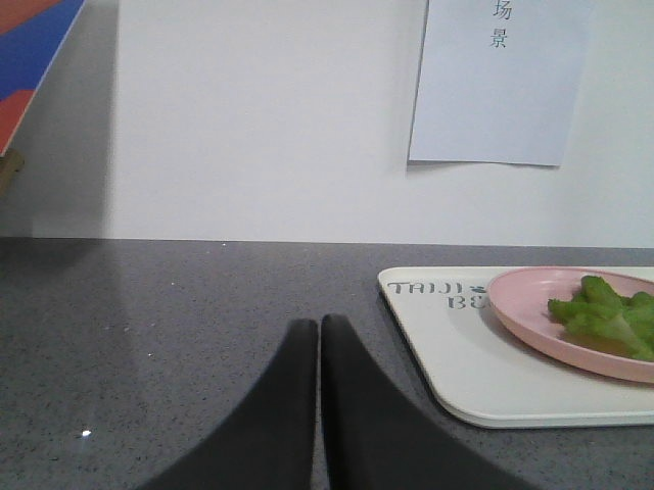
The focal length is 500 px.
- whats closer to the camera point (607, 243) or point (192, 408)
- point (192, 408)
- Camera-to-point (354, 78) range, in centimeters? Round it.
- 64 centimetres
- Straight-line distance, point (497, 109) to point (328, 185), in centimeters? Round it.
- 24 centimetres
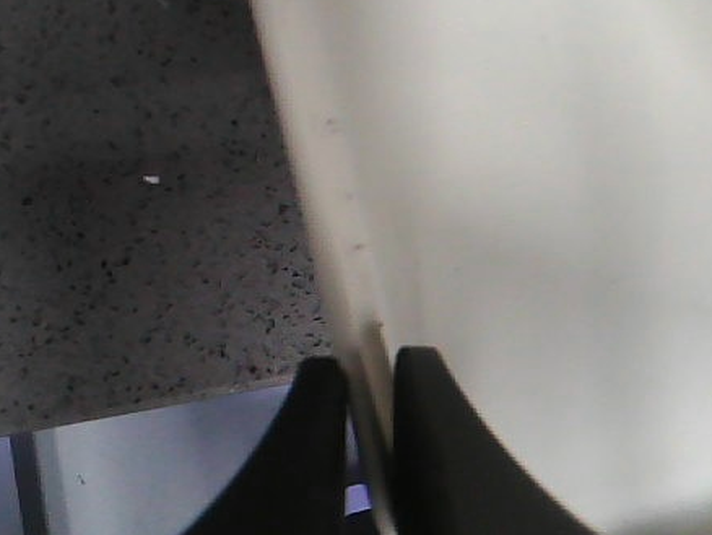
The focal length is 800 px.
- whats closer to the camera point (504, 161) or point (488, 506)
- point (488, 506)
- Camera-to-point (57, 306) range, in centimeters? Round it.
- 22 centimetres
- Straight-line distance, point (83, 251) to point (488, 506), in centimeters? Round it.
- 17 centimetres
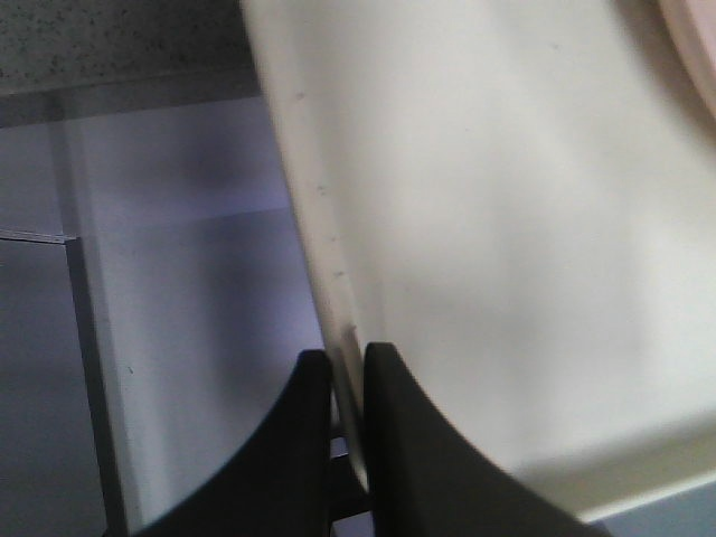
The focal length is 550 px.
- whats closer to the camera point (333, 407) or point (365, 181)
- point (333, 407)
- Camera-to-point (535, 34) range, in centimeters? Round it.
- 14 centimetres
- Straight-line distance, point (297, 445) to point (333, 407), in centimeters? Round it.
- 3 centimetres
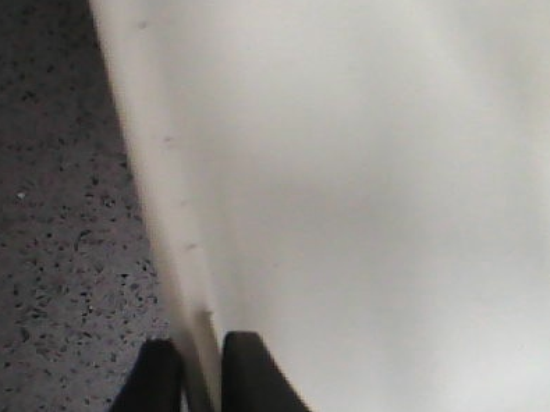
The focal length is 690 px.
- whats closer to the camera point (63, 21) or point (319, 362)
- point (319, 362)
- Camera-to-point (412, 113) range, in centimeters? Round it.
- 16 centimetres
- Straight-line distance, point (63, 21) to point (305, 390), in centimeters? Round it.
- 14 centimetres
